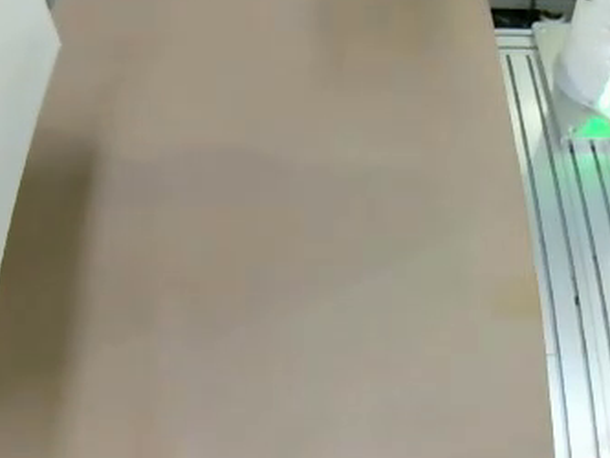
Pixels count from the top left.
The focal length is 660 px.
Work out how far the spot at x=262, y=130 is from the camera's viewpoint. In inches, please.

27.5 in

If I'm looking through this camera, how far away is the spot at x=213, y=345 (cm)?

55.8 cm

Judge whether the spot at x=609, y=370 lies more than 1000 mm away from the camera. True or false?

false

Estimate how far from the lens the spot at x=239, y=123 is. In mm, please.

709 mm

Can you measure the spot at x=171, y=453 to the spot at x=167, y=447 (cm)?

0.6 cm

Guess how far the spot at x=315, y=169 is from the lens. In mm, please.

658 mm

